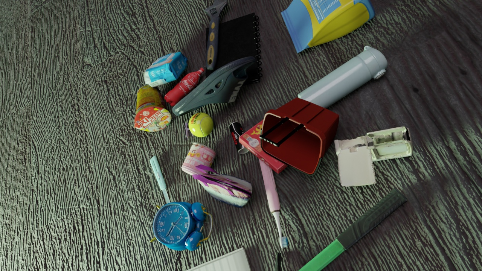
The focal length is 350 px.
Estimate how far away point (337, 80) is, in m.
0.774
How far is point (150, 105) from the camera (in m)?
0.945
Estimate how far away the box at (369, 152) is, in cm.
66.7
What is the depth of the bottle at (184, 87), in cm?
100.1
